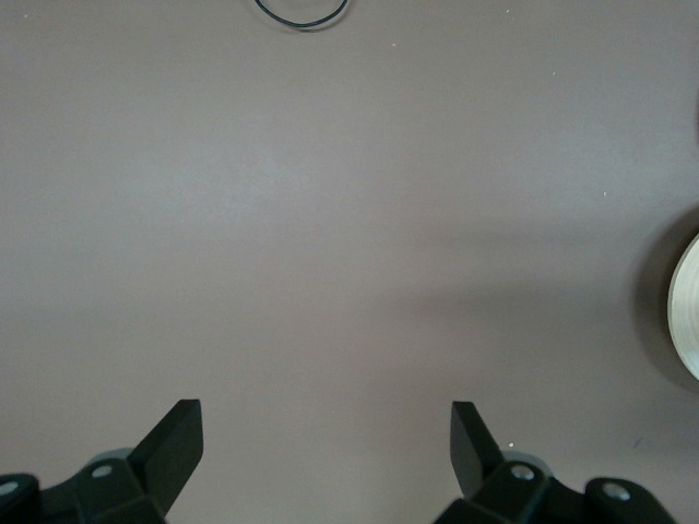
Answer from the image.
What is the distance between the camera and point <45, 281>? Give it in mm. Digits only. 647
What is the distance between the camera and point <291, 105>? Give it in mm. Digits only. 595
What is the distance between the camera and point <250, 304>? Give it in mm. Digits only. 636
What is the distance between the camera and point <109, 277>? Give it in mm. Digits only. 641
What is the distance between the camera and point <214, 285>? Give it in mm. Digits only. 634
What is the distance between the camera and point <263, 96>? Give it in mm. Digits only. 595
